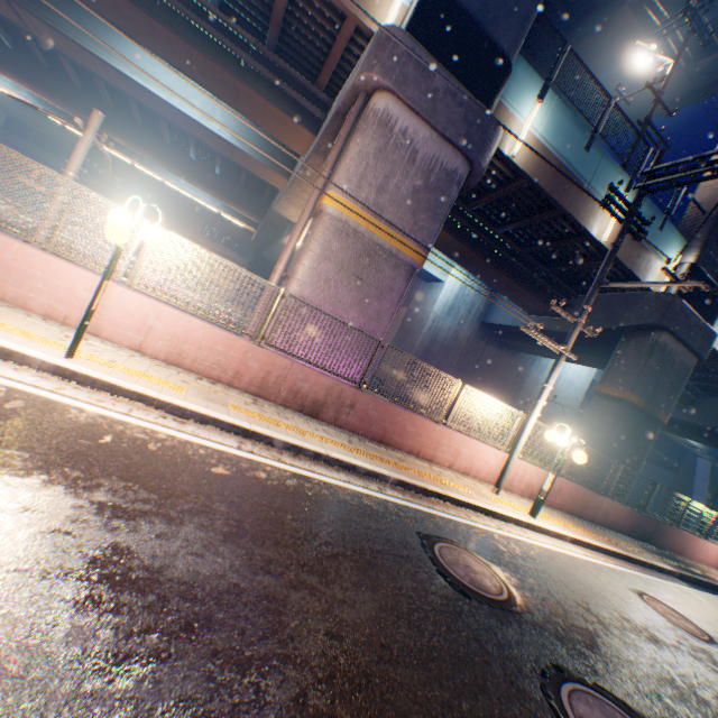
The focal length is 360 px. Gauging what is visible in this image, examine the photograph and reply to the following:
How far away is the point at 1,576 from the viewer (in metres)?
2.00

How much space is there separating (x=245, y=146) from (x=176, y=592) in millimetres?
18434

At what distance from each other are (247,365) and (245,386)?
447 millimetres

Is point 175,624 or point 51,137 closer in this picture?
point 175,624

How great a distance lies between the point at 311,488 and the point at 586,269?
53.7ft

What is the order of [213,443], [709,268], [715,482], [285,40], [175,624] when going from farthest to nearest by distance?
[715,482] → [709,268] → [285,40] → [213,443] → [175,624]

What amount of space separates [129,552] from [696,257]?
790 inches

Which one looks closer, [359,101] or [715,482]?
[359,101]

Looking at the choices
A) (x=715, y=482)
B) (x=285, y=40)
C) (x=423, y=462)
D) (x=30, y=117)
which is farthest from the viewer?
(x=715, y=482)

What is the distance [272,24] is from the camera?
33.6 feet

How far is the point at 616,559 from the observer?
9.62 meters

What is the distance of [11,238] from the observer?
19.0 ft

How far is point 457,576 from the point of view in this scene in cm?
450

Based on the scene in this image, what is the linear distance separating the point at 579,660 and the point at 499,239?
1475 cm

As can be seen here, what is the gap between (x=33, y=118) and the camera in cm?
3772

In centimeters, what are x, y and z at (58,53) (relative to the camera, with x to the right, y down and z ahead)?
(-1614, -1645, 1931)

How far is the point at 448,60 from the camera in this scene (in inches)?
363

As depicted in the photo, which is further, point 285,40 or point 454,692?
point 285,40

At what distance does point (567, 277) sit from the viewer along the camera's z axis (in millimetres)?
17094

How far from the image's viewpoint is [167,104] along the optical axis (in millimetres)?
15391

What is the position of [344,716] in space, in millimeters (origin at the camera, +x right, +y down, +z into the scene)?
(-83, 2123, 2133)

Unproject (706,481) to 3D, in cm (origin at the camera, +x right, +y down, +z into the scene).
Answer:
(4431, 1568, 4581)

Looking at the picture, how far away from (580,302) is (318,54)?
15003 millimetres
